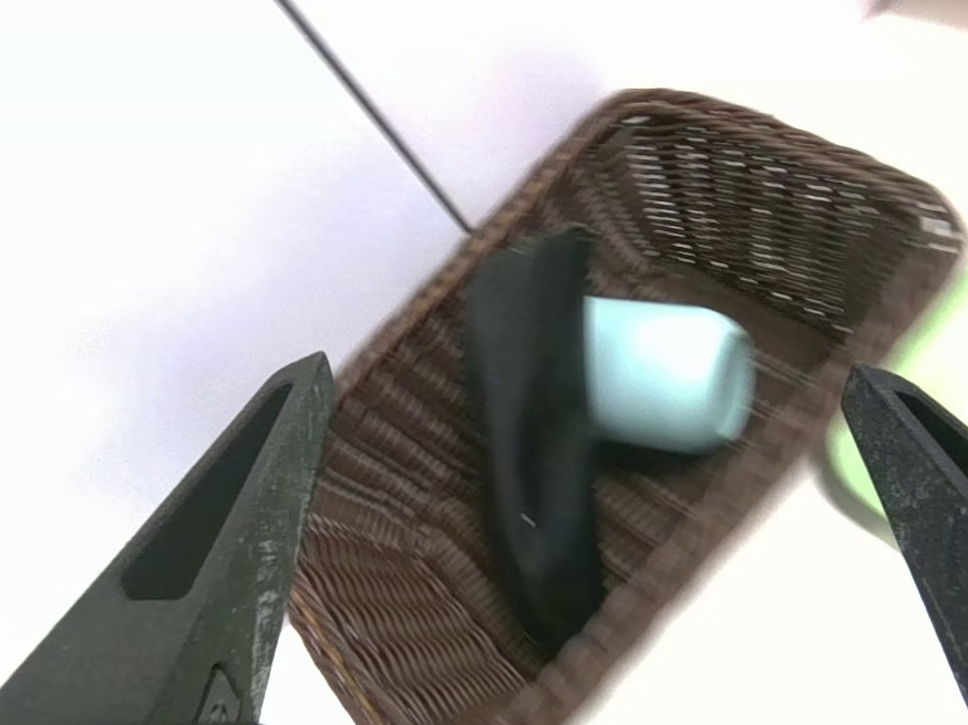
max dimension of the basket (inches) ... 11.6
